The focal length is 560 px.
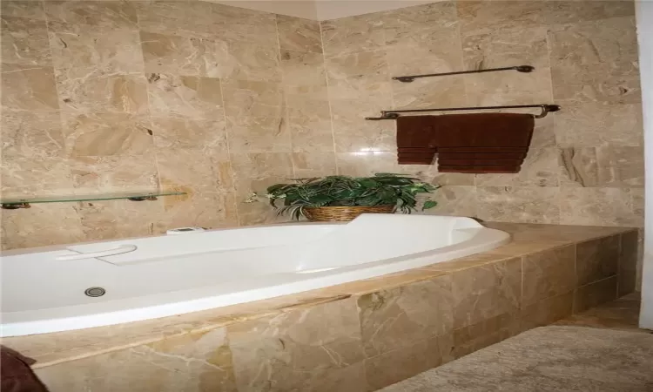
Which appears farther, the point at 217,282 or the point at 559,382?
the point at 217,282

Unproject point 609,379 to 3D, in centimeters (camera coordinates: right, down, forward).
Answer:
(71, 46, 140)

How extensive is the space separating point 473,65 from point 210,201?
1408mm

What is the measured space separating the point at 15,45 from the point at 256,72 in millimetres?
1109

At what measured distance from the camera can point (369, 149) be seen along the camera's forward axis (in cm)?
299

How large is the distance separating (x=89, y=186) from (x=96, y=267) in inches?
17.2

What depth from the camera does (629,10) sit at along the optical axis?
7.15ft

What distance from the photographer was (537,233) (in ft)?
7.15

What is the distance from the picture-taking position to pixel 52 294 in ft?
6.44

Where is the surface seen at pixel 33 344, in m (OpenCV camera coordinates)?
(-0.61, 0.31, 1.15)

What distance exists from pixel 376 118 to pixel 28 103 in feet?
5.28

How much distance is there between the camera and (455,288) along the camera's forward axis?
1551 millimetres

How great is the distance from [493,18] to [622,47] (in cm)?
57

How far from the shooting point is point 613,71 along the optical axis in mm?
2244

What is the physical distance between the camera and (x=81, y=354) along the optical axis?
1085 millimetres

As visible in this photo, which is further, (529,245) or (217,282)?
(217,282)

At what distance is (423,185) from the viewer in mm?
2750

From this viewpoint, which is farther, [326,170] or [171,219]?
[326,170]

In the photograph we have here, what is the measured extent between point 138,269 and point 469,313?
1.26m

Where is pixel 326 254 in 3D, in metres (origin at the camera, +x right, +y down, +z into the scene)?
(0.00, 0.26, 2.50)

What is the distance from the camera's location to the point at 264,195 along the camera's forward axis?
2.86 m

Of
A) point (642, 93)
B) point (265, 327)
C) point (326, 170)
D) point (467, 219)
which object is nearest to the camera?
point (265, 327)

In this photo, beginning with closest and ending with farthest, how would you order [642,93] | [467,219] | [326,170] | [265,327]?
[265,327] < [642,93] < [467,219] < [326,170]
